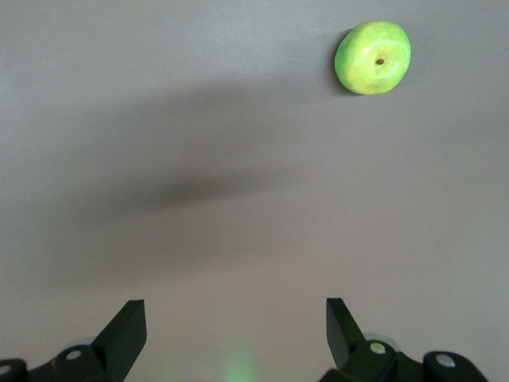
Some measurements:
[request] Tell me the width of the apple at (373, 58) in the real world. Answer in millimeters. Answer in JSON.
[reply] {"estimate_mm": 83}
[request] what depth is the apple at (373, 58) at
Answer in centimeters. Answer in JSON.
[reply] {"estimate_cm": 33.6}
